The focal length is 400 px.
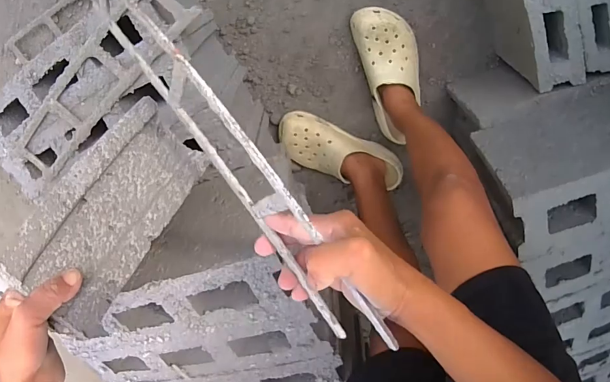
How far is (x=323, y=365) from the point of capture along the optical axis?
501 millimetres

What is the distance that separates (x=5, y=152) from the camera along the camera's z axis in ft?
1.817

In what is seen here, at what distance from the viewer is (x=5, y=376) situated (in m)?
0.199

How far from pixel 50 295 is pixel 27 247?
40 mm

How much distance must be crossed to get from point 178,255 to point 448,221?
0.305 m

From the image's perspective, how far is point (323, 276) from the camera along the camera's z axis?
0.815 feet

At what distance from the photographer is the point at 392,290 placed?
0.258 m

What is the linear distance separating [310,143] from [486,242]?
1.567ft

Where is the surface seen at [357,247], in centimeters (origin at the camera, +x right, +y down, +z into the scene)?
(3.3, 3.4, 24.6)

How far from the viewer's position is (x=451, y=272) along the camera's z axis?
1.229 feet

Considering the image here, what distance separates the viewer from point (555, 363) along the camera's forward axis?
0.308 m

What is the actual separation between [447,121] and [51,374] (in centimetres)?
82.1

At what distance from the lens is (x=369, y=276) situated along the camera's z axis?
0.820 feet

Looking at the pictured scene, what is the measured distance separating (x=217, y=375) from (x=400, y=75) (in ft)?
1.919

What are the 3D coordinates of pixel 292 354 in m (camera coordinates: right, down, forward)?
(-0.012, 0.209, 0.491)

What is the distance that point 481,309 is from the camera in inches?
14.00

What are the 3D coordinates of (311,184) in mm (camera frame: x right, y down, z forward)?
(15, -14, 924)
